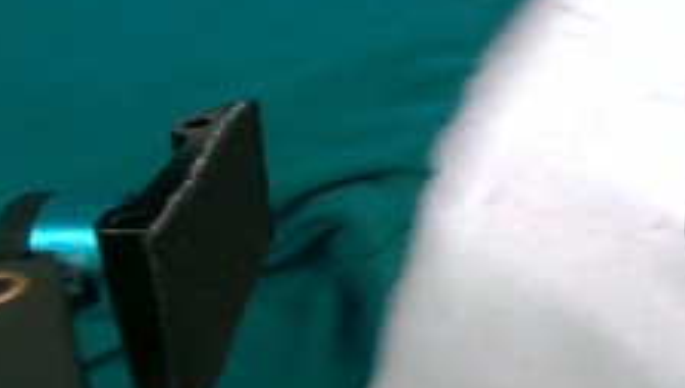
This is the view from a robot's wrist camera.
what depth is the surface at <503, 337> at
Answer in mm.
129 mm
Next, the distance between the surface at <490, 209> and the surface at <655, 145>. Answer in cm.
4.3 cm
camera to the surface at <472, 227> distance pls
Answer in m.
0.146 m
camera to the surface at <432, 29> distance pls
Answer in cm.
18.0 cm
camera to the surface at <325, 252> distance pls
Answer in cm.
14.5 cm
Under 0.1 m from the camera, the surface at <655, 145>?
no
